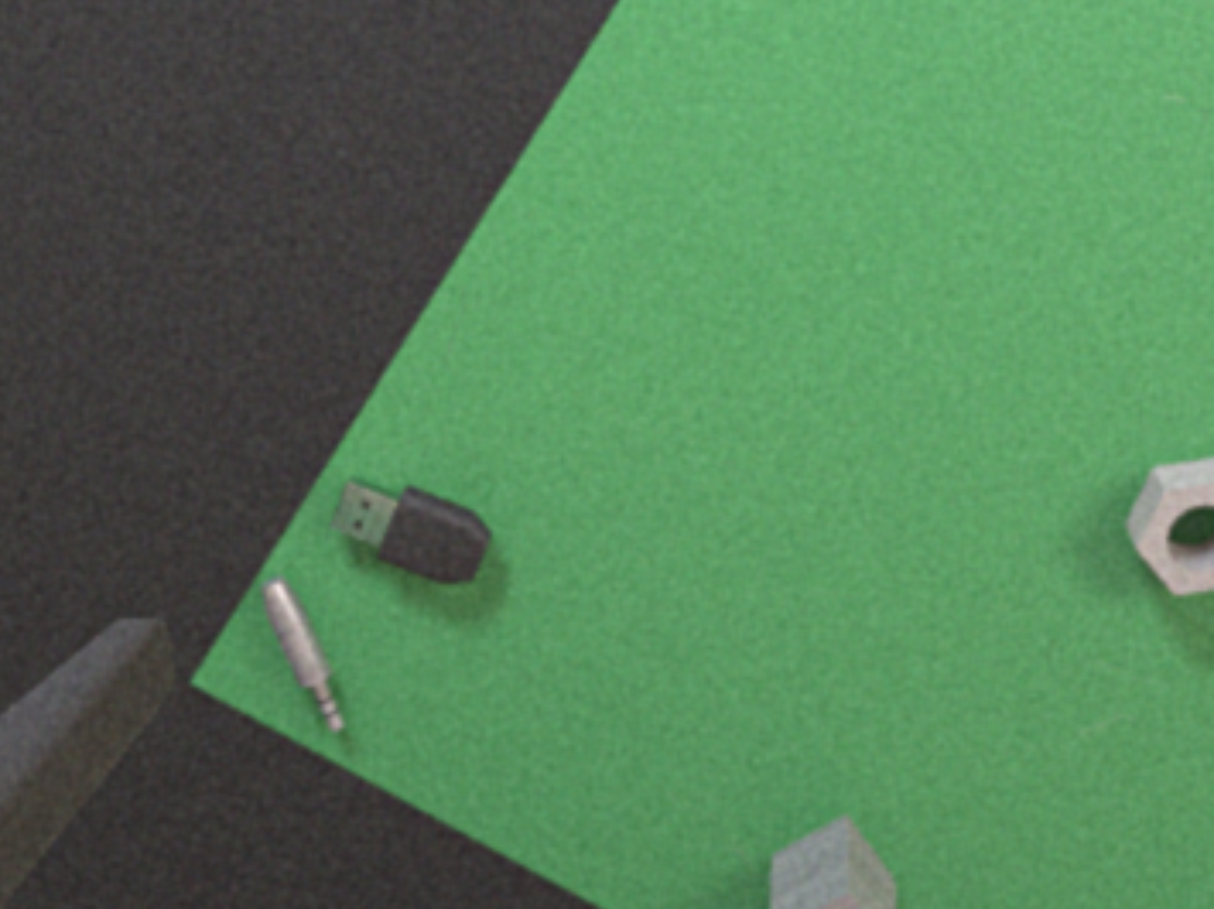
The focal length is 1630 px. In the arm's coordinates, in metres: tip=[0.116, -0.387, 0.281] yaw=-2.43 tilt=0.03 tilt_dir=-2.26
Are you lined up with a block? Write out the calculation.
Block: at (832, 907)
Spot straight below the gripper: (787, 165)
Error right in the picture ≈ 0.011 m
Error up in the picture ≈ -0.164 m
Picture right, in the arm's axes = (cos(yaw), sin(yaw)) = (cos(-2.43), sin(-2.43)) = (-0.757, -0.653)
Picture up, in the arm's axes = (-sin(yaw), cos(yaw)) = (0.653, -0.757)
Move = error right · picture right + error up · picture up = 0.011 · (-0.757, -0.653) + (-0.164) · (0.653, -0.757) = (-0.115, 0.117) m
New position = tip + move = (0.116, -0.387) + (-0.115, 0.117) = (0.001, -0.270) m
Length of the move = √((-0.115)² + 0.117²) = 0.164 m
Lined up (within 0.02 m)? 0.164 ≥ 0.02, so no
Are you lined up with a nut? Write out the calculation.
Nut: at (1212, 555)
Spot straight below the gripper: (787, 165)
Error right in the picture ≈ 0.096 m
Error up in the picture ≈ -0.086 m
Picture right, in the arm's axes = (cos(yaw), sin(yaw)) = (cos(-2.43), sin(-2.43)) = (-0.757, -0.653)
Picture up, in the arm's axes = (-sin(yaw), cos(yaw)) = (0.653, -0.757)
Move = error right · picture right + error up · picture up = 0.096 · (-0.757, -0.653) + (-0.086) · (0.653, -0.757) = (-0.129, 0.002) m
New position = tip + move = (0.116, -0.387) + (-0.129, 0.002) = (-0.013, -0.385) m
Length of the move = √((-0.129)² + 0.002²) = 0.129 m
Lined up (within 0.02 m)? 0.129 ≥ 0.02, so no
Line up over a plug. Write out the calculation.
Plug: at (415, 531)
Spot straight below the gripper: (787, 165)
Error right in the picture ≈ -0.083 m
Error up in the picture ≈ -0.082 m
Picture right, in the arm's axes = (cos(yaw), sin(yaw)) = (cos(-2.43), sin(-2.43)) = (-0.757, -0.653)
Picture up, in the arm's axes = (-sin(yaw), cos(yaw)) = (0.653, -0.757)
Move = error right · picture right + error up · picture up = -0.083 · (-0.757, -0.653) + (-0.082) · (0.653, -0.757) = (0.009, 0.116) m
New position = tip + move = (0.116, -0.387) + (0.009, 0.116) = (0.125, -0.271) m
Length of the move = √(0.009² + 0.116²) = 0.116 m
Lined up before the move (within 0.02 m)? 0.116 ≥ 0.02, so no
